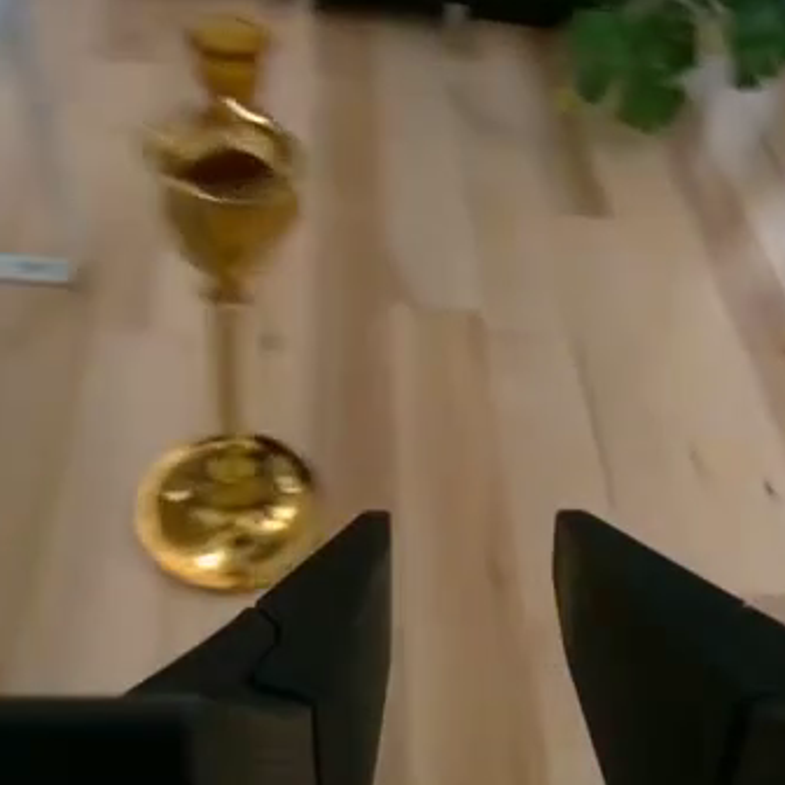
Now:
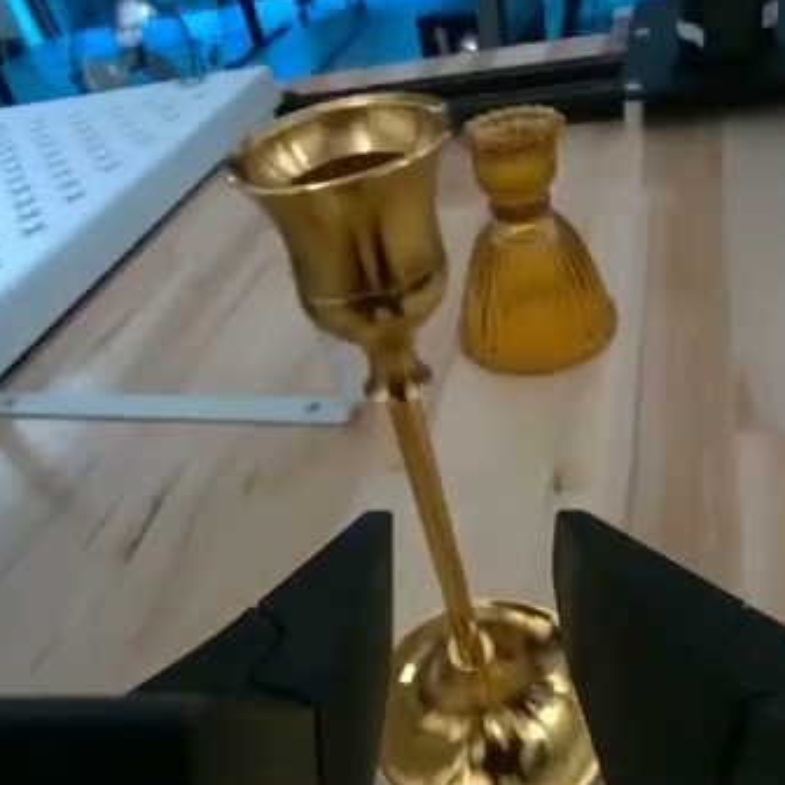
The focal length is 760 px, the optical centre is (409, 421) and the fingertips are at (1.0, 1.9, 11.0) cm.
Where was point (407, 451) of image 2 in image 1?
[223, 346]
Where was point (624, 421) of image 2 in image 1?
[311, 293]
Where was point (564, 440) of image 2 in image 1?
[266, 307]
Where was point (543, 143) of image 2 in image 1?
[252, 53]
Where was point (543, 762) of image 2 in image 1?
[274, 547]
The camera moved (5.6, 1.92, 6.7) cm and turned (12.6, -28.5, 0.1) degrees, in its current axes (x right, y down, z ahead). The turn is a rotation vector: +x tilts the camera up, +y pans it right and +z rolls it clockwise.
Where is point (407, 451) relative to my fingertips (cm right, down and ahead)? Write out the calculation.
Match in image 1: (223, 346)
Lens distortion: small
With the camera's turn undone = (223, 346) rotated by (-12.6, 28.5, -0.1) degrees = (611, 517)
Disparity in x = 611 − 407 = 204 px
Pixels from centre = 611 − 409 = 202 px
Depth = (focal length × move right − pixels from centre × move ahead) / disparity = (760 × 5.6 − 202 × 6.7) / 204 = (4256 − 1353.4) / 204 = 2902.6 / 204 = 14.2 cm
Right of the camera = (x − centre x) × depth / focal length = (407 − 409) × 14.2 / 760 = 0.0 cm
Down from the camera = (y − centre y) × depth / focal length = (451 − 421) × 14.2 / 760 = 0.6 cm
Offset = (right, down, depth) − fingertips = (0.0, 0.6, 14.2) − (1.0, 1.9, 11.0) = (-1.0, -1.3, 3.2) cm
Between the fingers? no
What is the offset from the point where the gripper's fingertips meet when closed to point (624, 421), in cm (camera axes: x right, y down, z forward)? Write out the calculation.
Match in image 1: (311, 293)
Lens distortion: small
With the camera's turn undone = (311, 293) rotated by (-12.6, 28.5, -0.1) degrees = (703, 462)
Disparity in x = 703 − 624 = 79 px
Pixels from centre = 703 − 409 = 294 px
Depth = (focal length × move right − pixels from centre × move ahead) / disparity = (760 × 5.6 − 294 × 6.7) / 79 = (4256 − 1969.8) / 79 = 2286.2 / 79 = 28.9 cm
Right of the camera = (x − centre x) × depth / focal length = (624 − 409) × 28.9 / 760 = 8.2 cm
Down from the camera = (y − centre y) × depth / focal length = (421 − 421) × 28.9 / 760 = 0.0 cm
Offset = (right, down, depth) − fingertips = (8.2, 0.0, 28.9) − (1.0, 1.9, 11.0) = (7.2, -1.9, 17.9) cm
Between the fingers? no
